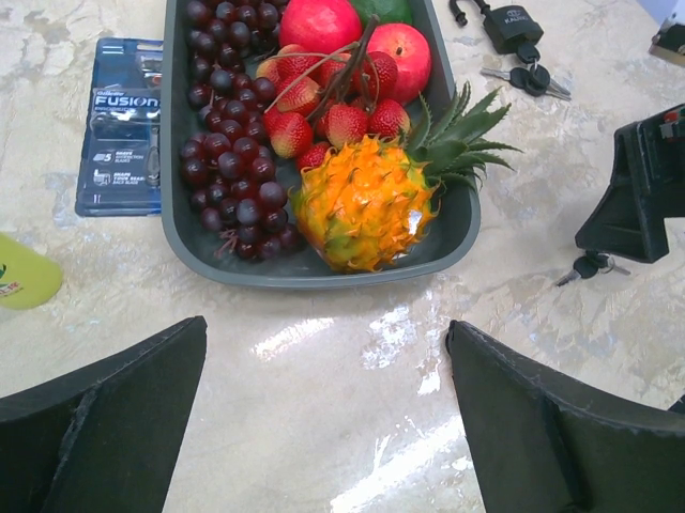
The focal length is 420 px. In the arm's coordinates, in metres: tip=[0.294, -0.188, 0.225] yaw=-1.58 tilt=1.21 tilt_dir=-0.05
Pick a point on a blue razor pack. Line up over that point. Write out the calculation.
Blue razor pack: at (120, 155)
Where the gripper would land: (304, 381)
Gap right in the image ≈ -0.177 m
Gap up in the image ≈ 0.194 m
Image right, in the arm's axes = (cos(yaw), sin(yaw)) = (cos(-1.58), sin(-1.58)) = (-0.009, -1.000)
Image up, in the arm's axes = (-sin(yaw), cos(yaw)) = (1.000, -0.009)
Move = gap right × image right + gap up × image up = -0.177 × (-0.009, -1.000) + 0.194 × (1.000, -0.009) = (0.196, 0.175) m
Goal = tip + move = (0.294, -0.188) + (0.196, 0.175) = (0.490, -0.013) m
Distance to move = √(0.196² + 0.175²) = 0.263 m
Already lined up (within 0.02 m)? 0.263 ≥ 0.02, so no
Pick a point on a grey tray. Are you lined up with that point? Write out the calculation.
Grey tray: at (451, 239)
Where the gripper would land: (304, 381)
Gap right in the image ≈ 0.122 m
Gap up in the image ≈ 0.118 m
Image right, in the arm's axes = (cos(yaw), sin(yaw)) = (cos(-1.58), sin(-1.58)) = (-0.009, -1.000)
Image up, in the arm's axes = (-sin(yaw), cos(yaw)) = (1.000, -0.009)
Move = gap right × image right + gap up × image up = 0.122 × (-0.009, -1.000) + 0.118 × (1.000, -0.009) = (0.117, -0.123) m
Goal = tip + move = (0.294, -0.188) + (0.117, -0.123) = (0.411, -0.311) m
Distance to move = √(0.117² + (-0.123)²) = 0.170 m
Lined up (within 0.02 m)? 0.170 ≥ 0.02, so no
